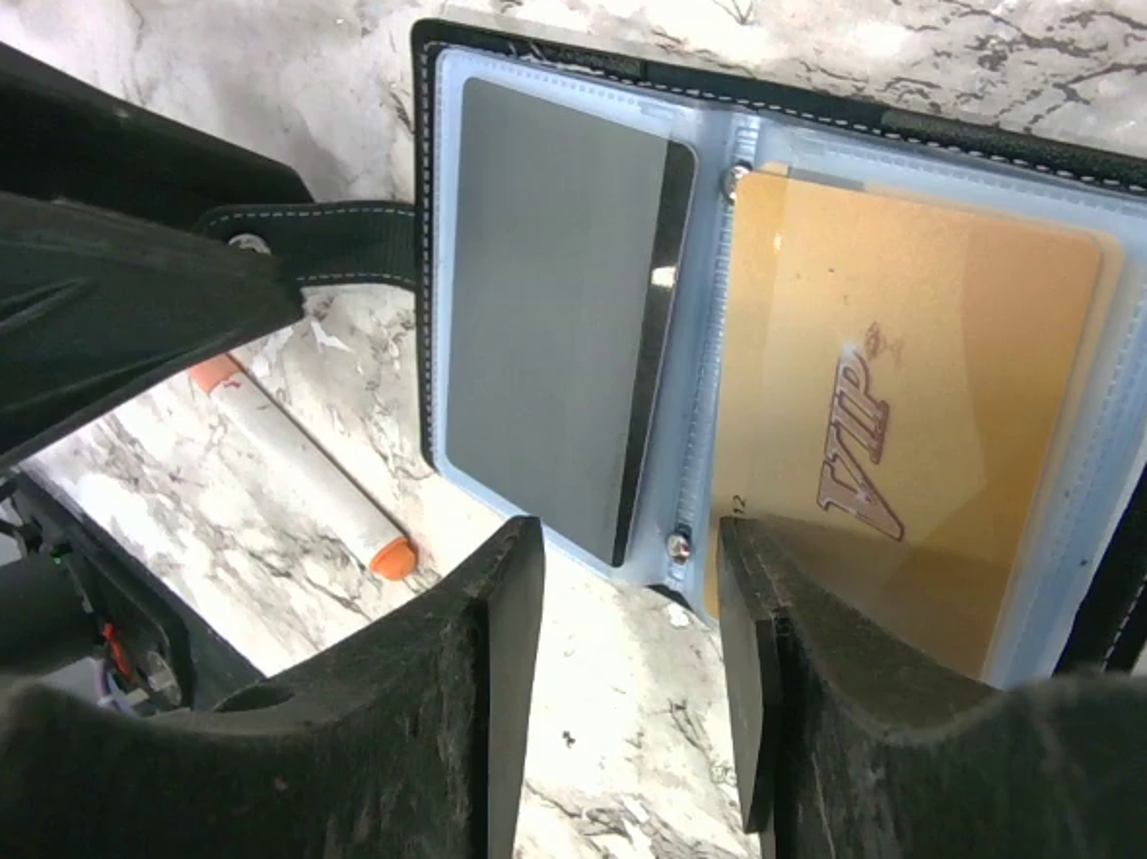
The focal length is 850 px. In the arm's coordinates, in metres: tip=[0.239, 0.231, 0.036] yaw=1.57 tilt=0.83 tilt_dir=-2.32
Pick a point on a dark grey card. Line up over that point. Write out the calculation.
Dark grey card: at (576, 181)
Spot straight below the gripper: (685, 503)
Error right in the image: about -0.019 m
Error up in the image: about 0.059 m
Image right, in the arm's axes = (cos(yaw), sin(yaw)) = (cos(1.57), sin(1.57)) = (0.001, 1.000)
Image up, in the arm's axes = (-sin(yaw), cos(yaw)) = (-1.000, 0.001)
Move = error right * image right + error up * image up = -0.019 * (0.001, 1.000) + 0.059 * (-1.000, 0.001) = (-0.059, -0.019) m
Goal = tip + move = (0.239, 0.231) + (-0.059, -0.019) = (0.180, 0.212) m
Length of the move = sqrt((-0.059)^2 + (-0.019)^2) = 0.062 m
Lined up already (within 0.02 m)? 0.062 >= 0.02, so no
